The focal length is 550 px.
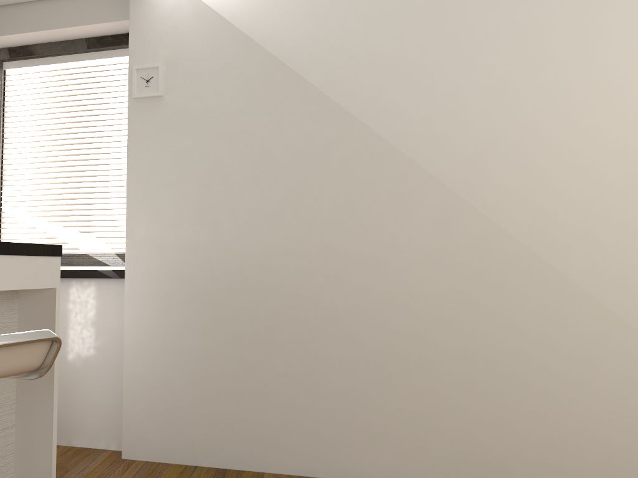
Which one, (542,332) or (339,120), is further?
(339,120)

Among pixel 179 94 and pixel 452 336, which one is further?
pixel 179 94

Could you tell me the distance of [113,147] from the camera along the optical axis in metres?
3.43

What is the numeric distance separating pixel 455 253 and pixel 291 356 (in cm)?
95

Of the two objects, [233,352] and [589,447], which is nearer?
[589,447]

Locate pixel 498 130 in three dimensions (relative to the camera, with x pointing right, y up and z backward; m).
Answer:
(0.84, 0.51, -2.58)

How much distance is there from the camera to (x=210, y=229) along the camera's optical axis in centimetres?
291

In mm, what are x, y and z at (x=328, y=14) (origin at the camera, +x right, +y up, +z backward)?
(49, 1146, -2812)

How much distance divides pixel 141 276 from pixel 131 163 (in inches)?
24.6

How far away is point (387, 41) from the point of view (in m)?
2.73

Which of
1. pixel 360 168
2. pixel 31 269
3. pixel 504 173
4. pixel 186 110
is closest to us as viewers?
pixel 31 269

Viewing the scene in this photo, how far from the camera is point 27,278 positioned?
2336mm

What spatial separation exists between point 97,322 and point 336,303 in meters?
1.45

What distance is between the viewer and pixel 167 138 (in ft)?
9.86

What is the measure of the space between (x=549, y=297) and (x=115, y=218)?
2506 millimetres

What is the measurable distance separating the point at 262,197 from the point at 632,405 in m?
1.94

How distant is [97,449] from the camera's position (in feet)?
10.3

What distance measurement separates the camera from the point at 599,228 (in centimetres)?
245

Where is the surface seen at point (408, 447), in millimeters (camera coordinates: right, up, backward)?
(422, -983, -2605)

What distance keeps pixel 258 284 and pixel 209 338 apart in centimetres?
39

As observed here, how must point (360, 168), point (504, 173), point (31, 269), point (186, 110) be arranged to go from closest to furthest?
point (31, 269)
point (504, 173)
point (360, 168)
point (186, 110)

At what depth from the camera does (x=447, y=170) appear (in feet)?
8.61

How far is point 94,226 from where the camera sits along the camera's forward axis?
3433 mm
